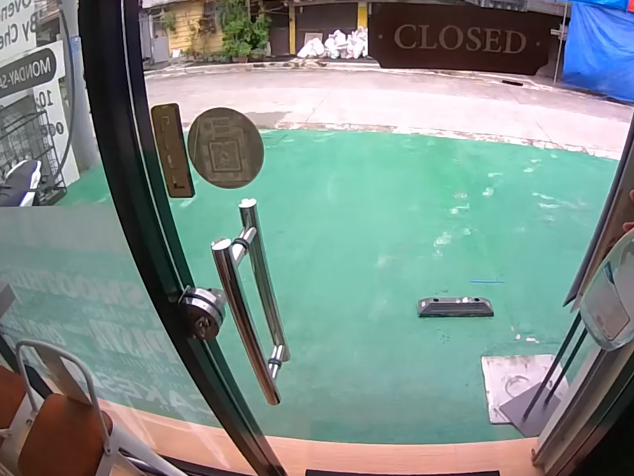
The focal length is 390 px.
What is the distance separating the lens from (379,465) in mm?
1415

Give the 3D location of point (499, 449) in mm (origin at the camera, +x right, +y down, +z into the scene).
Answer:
(713, 914, 1349)

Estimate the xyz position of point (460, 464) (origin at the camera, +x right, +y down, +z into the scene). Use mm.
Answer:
(538, 963, 1368)

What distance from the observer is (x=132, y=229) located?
613 mm

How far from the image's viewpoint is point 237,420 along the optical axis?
96.4 centimetres

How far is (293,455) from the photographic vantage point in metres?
1.447

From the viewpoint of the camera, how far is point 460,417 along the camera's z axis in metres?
1.655

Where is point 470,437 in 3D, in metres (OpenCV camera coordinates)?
(0.650, 0.929, 1.535)

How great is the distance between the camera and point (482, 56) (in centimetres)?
38.9

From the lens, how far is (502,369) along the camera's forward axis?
1860 millimetres

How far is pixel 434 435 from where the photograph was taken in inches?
61.76

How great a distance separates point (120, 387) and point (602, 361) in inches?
59.09

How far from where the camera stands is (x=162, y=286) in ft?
2.239
